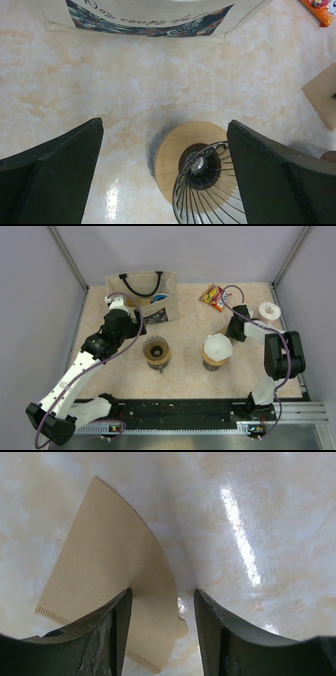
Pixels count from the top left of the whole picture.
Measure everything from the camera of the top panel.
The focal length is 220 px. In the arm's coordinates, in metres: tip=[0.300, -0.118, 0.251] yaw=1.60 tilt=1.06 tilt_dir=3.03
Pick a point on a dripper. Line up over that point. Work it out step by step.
Dripper: at (201, 172)
Spot straight below the gripper: (131, 131)
Error right in the picture ≈ 0.087 m
Error up in the picture ≈ -0.058 m
Picture right, in the arm's axes = (cos(yaw), sin(yaw)) = (cos(1.60), sin(1.60)) = (-0.029, 1.000)
Picture up, in the arm's axes = (-sin(yaw), cos(yaw)) = (-1.000, -0.029)
Move = error right · picture right + error up · picture up = 0.087 · (-0.029, 1.000) + (-0.058) · (-1.000, -0.029) = (0.055, 0.089) m
Target = tip + move = (0.300, -0.118) + (0.055, 0.089) = (0.355, -0.029) m
Distance to move = √(0.055² + 0.089²) = 0.105 m
Already lined up (within 0.02 m)? 0.105 ≥ 0.02, so no
